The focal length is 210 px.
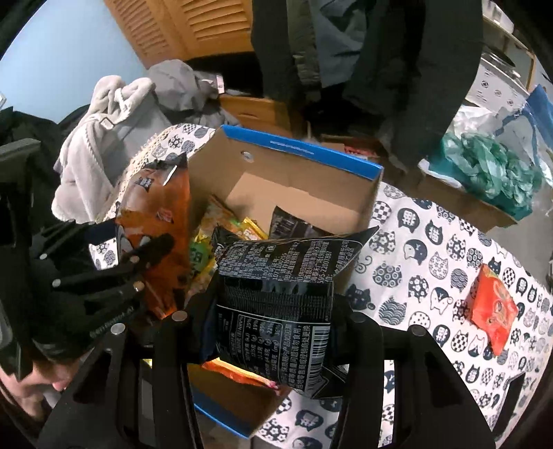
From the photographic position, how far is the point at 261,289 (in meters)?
0.09

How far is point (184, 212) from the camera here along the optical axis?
0.548ft

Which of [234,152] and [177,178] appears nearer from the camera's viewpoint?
[177,178]

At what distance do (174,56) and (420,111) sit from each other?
0.89 m

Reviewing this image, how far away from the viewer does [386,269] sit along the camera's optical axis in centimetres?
24.6

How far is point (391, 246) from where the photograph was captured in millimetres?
258

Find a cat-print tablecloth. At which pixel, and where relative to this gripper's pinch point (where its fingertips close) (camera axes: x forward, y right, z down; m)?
(431, 248), offset (0.107, 0.232, -0.001)

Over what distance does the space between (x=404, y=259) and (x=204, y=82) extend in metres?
0.81

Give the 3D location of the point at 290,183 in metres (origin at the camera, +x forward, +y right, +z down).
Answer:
(0.327, 0.035, -0.062)

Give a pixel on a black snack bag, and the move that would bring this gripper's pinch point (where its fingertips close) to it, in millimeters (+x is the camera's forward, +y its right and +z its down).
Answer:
[276, 297], offset (-43, 3, -5)

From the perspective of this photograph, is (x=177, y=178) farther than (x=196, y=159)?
No

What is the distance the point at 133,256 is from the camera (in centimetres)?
12.8

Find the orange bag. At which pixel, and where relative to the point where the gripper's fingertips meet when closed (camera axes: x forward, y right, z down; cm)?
(162, 213), offset (2.6, -8.4, -4.4)

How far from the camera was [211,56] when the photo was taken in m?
0.58

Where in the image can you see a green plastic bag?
(491, 169)

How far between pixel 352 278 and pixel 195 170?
255 mm

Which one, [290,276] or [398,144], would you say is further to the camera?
[398,144]

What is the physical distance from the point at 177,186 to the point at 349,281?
0.23 meters

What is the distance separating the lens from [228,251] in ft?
0.38

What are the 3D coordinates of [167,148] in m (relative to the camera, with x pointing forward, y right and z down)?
(0.449, -0.240, -0.180)

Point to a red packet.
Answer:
[494,307]

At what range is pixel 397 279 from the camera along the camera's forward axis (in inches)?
9.18
